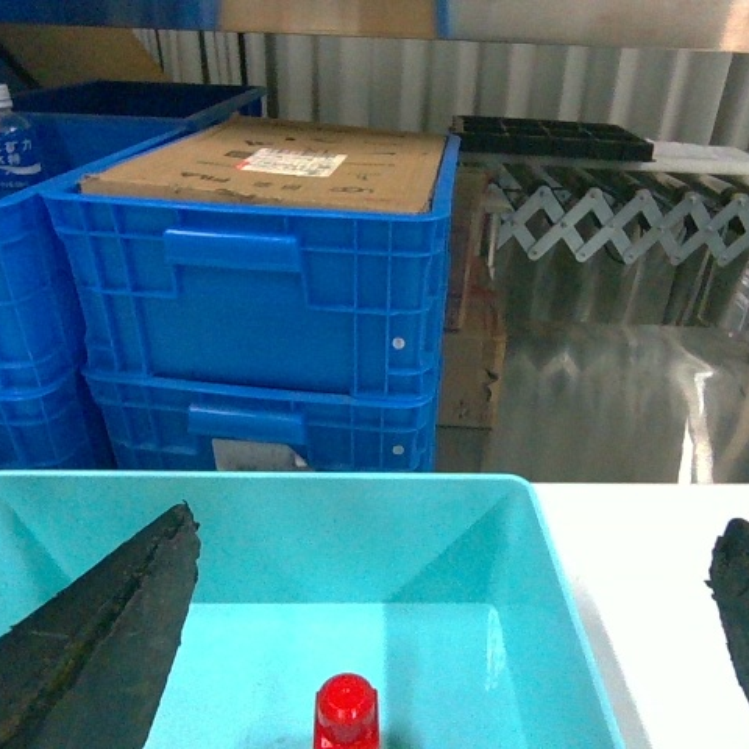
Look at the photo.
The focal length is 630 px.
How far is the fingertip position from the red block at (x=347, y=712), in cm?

Roughly 22.0 centimetres.

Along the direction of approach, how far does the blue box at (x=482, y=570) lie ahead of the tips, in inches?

8.1 inches ahead.

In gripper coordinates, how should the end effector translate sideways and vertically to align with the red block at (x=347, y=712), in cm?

The in-plane displacement from the gripper axis to the red block at (x=347, y=712) amounts to 3.3 centimetres to the left and 19.7 centimetres down.

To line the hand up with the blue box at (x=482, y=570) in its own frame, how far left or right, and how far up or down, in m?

The sideways and vertical offset from the gripper's axis to the blue box at (x=482, y=570) is 0.041 metres to the right and 0.224 metres down.

